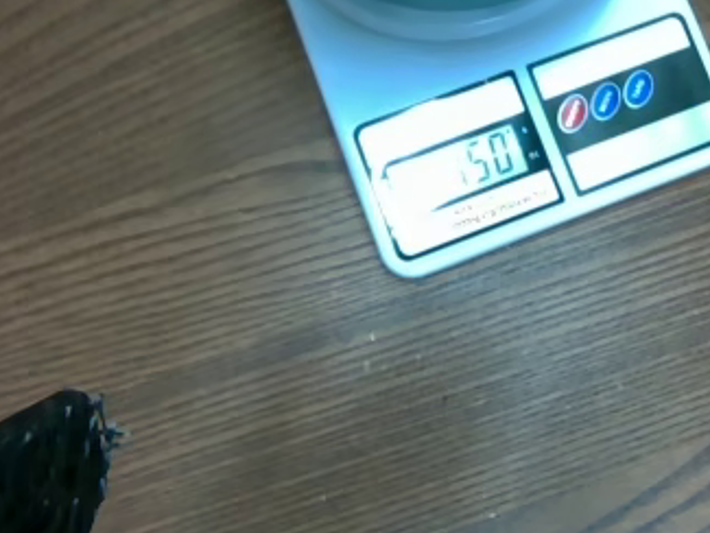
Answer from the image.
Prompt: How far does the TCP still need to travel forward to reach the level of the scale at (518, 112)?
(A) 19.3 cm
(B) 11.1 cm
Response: (A)

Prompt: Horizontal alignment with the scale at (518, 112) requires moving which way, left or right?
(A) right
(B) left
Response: (A)

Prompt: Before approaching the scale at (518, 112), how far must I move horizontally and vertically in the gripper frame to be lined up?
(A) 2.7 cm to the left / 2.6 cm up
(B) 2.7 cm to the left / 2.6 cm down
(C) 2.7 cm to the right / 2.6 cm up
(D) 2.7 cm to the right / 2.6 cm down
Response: (D)

